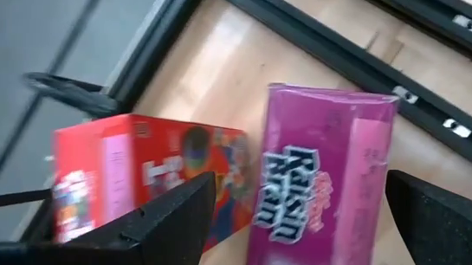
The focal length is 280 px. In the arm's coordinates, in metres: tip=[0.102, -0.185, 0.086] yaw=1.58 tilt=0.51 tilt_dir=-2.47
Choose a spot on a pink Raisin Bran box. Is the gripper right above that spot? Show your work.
Pink Raisin Bran box: pixel (328, 125)
Going straight down, the gripper lands at: (304, 181)
Offset right in the picture ~ 0.010 m
Offset up in the picture ~ 0.021 m
Picture right, in the arm's axes = (cos(yaw), sin(yaw)) = (cos(1.58), sin(1.58)) = (-0.009, 1.000)
Picture up, in the arm's axes = (-sin(yaw), cos(yaw)) = (-1.000, -0.009)
Move = offset right * picture right + offset up * picture up = 0.010 * (-0.009, 1.000) + 0.021 * (-1.000, -0.009) = (-0.021, 0.010) m
Goal = tip + move = (0.102, -0.185) + (-0.021, 0.010) = (0.081, -0.175) m
Length of the move = sqrt((-0.021)**2 + 0.010**2) = 0.023 m
Lined up (within 0.02 m)? 0.023 >= 0.02, so no
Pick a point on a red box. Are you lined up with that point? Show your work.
Red box: pixel (130, 155)
Going straight down, the gripper lands at: (304, 181)
Offset right in the picture ~ -0.066 m
Offset up in the picture ~ 0.010 m
Picture right, in the arm's axes = (cos(yaw), sin(yaw)) = (cos(1.58), sin(1.58)) = (-0.009, 1.000)
Picture up, in the arm's axes = (-sin(yaw), cos(yaw)) = (-1.000, -0.009)
Move = offset right * picture right + offset up * picture up = -0.066 * (-0.009, 1.000) + 0.010 * (-1.000, -0.009) = (-0.009, -0.066) m
Goal = tip + move = (0.102, -0.185) + (-0.009, -0.066) = (0.093, -0.251) m
Length of the move = sqrt((-0.009)**2 + (-0.066)**2) = 0.067 m
Lined up (within 0.02 m)? 0.067 >= 0.02, so no
